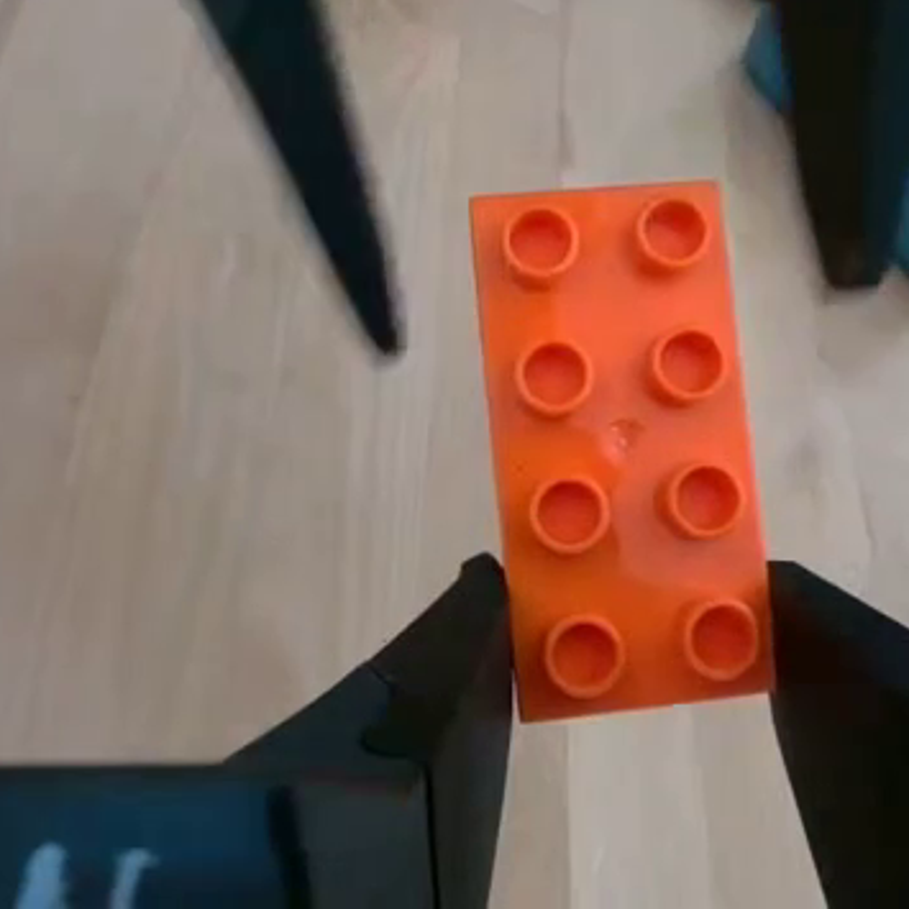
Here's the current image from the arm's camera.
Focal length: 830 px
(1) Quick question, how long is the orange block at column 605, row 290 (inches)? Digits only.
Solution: 2.4
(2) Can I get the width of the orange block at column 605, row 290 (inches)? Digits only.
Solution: 1.2
